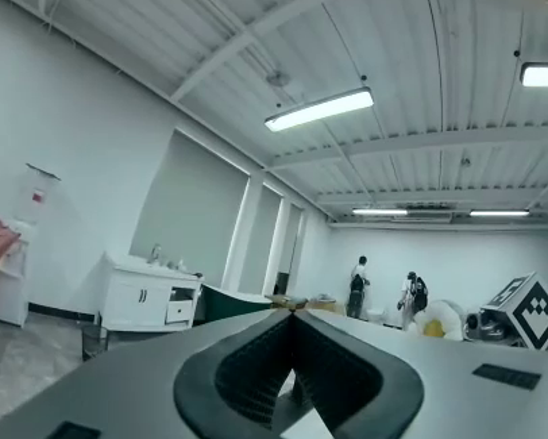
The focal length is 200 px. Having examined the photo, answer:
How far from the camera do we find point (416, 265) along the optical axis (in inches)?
157.02

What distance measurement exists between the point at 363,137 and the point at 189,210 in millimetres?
2584

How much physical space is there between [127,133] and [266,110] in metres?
1.71

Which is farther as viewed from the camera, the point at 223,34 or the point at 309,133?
the point at 309,133

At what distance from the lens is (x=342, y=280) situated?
192.05 inches

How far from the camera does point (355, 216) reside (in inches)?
192.49

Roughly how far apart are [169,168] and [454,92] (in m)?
3.36

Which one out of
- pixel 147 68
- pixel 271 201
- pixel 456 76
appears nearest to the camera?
pixel 456 76

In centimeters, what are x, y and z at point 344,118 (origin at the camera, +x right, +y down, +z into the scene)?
(83.8, -121.6, 216.5)

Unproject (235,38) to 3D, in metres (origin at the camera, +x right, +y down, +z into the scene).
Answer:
(-0.356, -1.502, 1.332)

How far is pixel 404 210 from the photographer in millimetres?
3698

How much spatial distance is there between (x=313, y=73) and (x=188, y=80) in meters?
1.33

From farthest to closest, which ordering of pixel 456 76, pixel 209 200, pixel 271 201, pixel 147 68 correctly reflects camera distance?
1. pixel 271 201
2. pixel 209 200
3. pixel 147 68
4. pixel 456 76

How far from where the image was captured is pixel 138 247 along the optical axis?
2251mm

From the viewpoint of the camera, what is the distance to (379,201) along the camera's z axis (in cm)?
378.8

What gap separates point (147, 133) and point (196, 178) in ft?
2.97

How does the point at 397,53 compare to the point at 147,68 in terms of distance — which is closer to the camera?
the point at 397,53

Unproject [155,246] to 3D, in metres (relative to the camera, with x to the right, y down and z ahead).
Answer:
(-1.403, 0.331, 2.262)

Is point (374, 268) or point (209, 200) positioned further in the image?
point (374, 268)

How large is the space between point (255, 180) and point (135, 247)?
221.7 cm

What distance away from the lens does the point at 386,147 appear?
2.25 meters

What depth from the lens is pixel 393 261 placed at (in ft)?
14.09

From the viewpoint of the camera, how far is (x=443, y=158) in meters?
2.23
